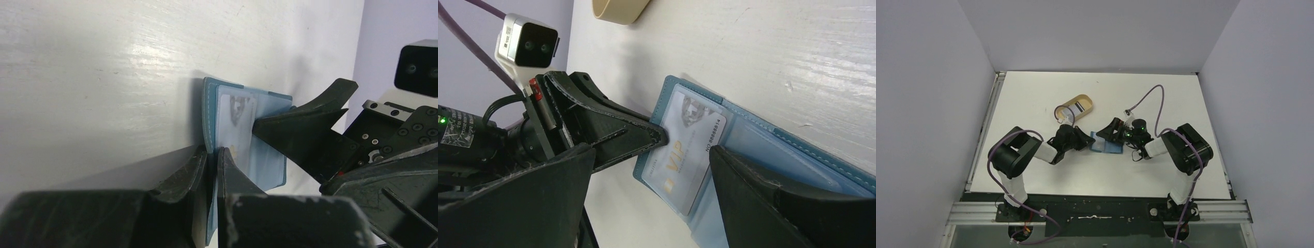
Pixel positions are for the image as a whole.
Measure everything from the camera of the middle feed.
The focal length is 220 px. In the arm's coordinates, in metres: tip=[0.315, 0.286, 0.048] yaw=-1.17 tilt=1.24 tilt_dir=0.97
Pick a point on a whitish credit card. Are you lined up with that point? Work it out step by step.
Whitish credit card: at (686, 149)
Going straight down, the gripper lands at: (693, 149)
Gap right in the picture: about -0.005 m
Gap up in the picture: about 0.000 m
Picture right, in the arm's axes = (cos(yaw), sin(yaw)) = (cos(-1.17), sin(-1.17)) = (0.390, -0.921)
Picture up, in the arm's axes = (-sin(yaw), cos(yaw)) = (0.921, 0.390)
Move = gap right * picture right + gap up * picture up = -0.005 * (0.390, -0.921) + 0.000 * (0.921, 0.390) = (-0.002, 0.005) m
Target = tip + move = (0.315, 0.286) + (-0.002, 0.005) = (0.313, 0.291) m
Length of the move = sqrt((-0.002)^2 + 0.005^2) = 0.005 m
Lined up (within 0.02 m)? 0.005 < 0.02, so yes
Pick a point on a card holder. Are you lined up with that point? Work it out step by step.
Card holder: at (768, 147)
Going straight down, the gripper lands at: (693, 149)
Gap right in the picture: about 0.056 m
Gap up in the picture: about 0.004 m
Picture right, in the arm's axes = (cos(yaw), sin(yaw)) = (cos(-1.17), sin(-1.17)) = (0.390, -0.921)
Picture up, in the arm's axes = (-sin(yaw), cos(yaw)) = (0.921, 0.390)
Move = gap right * picture right + gap up * picture up = 0.056 * (0.390, -0.921) + 0.004 * (0.921, 0.390) = (0.026, -0.050) m
Target = tip + move = (0.315, 0.286) + (0.026, -0.050) = (0.341, 0.236) m
Length of the move = sqrt(0.026^2 + (-0.050)^2) = 0.056 m
Lined up (within 0.02 m)? 0.056 >= 0.02, so no
